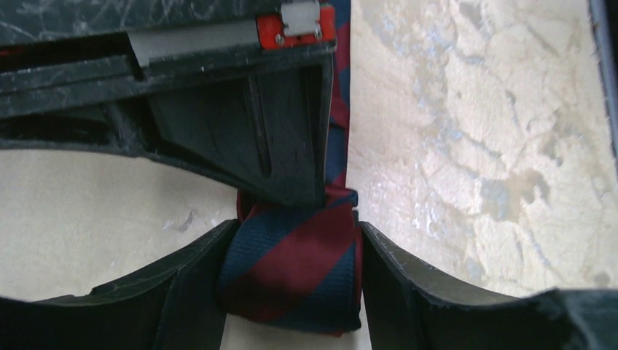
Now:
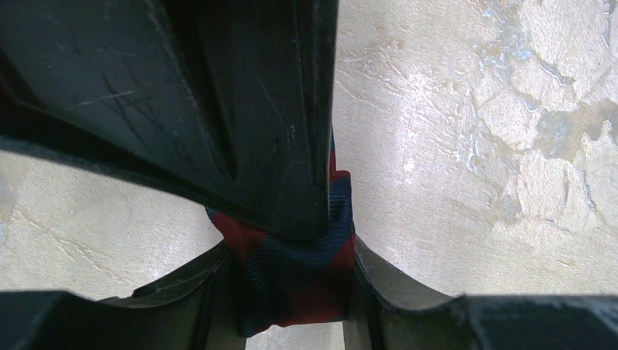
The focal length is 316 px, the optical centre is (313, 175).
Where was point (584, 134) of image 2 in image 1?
[521, 198]
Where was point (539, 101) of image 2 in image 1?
[478, 172]
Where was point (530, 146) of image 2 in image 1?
[479, 210]
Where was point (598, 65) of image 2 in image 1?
[516, 142]
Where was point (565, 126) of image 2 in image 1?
[504, 192]
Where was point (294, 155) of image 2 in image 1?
moved
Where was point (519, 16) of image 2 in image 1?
[446, 106]
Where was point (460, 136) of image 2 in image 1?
[417, 205]
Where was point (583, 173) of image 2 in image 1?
[530, 233]
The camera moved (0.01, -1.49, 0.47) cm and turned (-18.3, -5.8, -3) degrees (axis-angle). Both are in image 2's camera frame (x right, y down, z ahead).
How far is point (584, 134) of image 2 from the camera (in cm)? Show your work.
Match in image 1: (521, 198)
Lens distortion: small
Corrected for the turn = (521, 198) rotated by (18.3, 5.8, 3) degrees = (577, 106)
Shift in y = 106 - 134 = -28 px
Pixels from centre = 106 - 175 = -69 px
Depth = (focal length * move down - pixels from centre * move ahead) / shift = (316 * (-1.49) - (-69) * 0.47) / (-28) = (-470.84 - (-32.43)) / (-28) = -438.41 / (-28) = 15.7 cm
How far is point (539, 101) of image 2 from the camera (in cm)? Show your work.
Match in image 1: (478, 172)
Lens distortion: small
Corrected for the turn = (478, 172) rotated by (18.3, 5.8, 3) degrees = (535, 74)
Shift in y = 74 - 101 = -27 px
Pixels from centre = 74 - 175 = -101 px
Depth = (focal length * move down - pixels from centre * move ahead) / shift = (316 * (-1.49) - (-101) * 0.47) / (-27) = (-470.84 - (-47.47)) / (-27) = -423.37 / (-27) = 15.7 cm
